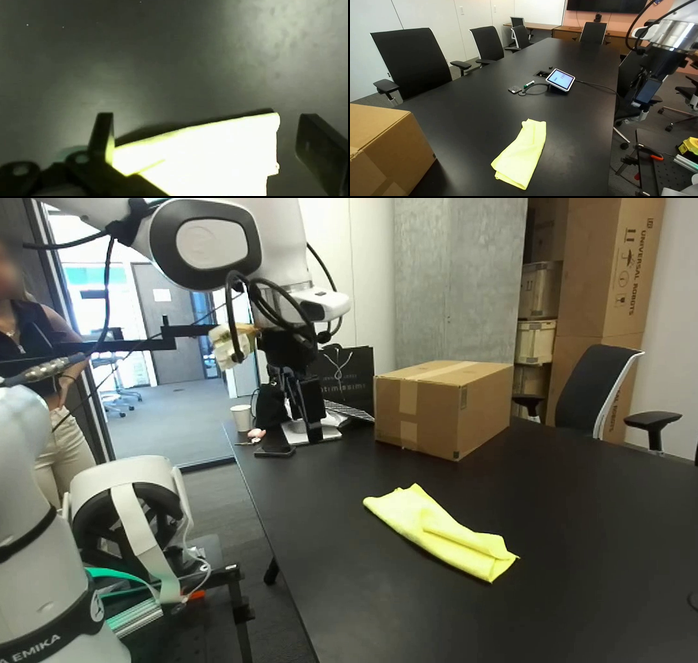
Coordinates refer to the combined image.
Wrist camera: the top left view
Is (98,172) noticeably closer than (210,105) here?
Yes

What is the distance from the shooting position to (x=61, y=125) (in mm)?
508

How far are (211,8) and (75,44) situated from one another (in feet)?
0.63

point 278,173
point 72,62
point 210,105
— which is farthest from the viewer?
point 278,173

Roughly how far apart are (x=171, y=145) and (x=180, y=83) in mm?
102

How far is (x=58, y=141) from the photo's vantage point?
1.703ft

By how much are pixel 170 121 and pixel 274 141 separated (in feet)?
0.61

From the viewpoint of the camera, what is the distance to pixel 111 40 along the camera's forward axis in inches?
18.06

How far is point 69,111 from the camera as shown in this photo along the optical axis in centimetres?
49.9

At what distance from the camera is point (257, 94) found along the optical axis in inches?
21.55

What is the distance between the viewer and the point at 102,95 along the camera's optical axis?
19.86 inches

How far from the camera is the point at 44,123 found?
0.50m

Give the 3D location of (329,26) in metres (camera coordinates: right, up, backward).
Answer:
(0.224, 0.104, -0.516)

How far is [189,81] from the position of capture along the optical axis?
1.685ft

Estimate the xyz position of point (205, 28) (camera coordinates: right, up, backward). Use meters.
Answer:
(0.043, 0.097, -0.480)

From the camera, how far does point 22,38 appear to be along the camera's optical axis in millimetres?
436

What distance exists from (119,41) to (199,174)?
265 mm

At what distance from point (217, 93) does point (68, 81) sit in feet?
0.73

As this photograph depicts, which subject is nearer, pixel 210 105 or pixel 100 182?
pixel 100 182

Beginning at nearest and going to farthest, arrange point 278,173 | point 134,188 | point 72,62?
point 134,188 → point 72,62 → point 278,173

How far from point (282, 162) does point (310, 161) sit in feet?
1.61

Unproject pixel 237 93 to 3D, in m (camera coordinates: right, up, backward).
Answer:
(0.097, 0.007, -0.539)

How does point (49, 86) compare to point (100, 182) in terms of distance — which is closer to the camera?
point (100, 182)
